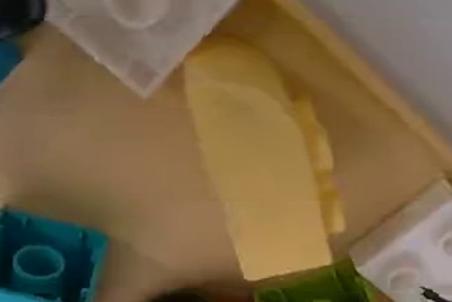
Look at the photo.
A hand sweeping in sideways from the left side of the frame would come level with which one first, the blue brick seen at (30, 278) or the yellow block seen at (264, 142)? the blue brick
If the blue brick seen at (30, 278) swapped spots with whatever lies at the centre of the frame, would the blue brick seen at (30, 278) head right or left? right
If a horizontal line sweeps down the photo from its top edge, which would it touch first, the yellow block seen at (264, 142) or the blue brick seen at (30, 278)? the yellow block
